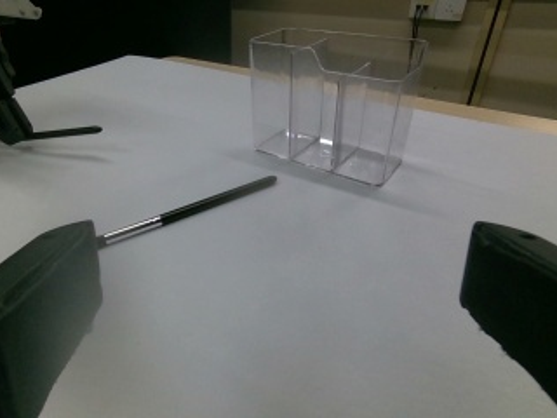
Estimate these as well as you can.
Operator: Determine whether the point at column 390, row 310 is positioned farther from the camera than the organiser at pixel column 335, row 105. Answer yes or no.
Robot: no
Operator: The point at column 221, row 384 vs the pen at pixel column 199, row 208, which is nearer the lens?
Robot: the point at column 221, row 384
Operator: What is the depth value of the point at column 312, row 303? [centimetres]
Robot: 21.3 cm
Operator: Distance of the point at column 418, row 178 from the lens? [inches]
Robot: 12.7 in
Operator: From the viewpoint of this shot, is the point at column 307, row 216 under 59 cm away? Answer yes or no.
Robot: yes
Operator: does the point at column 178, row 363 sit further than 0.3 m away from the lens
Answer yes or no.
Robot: no
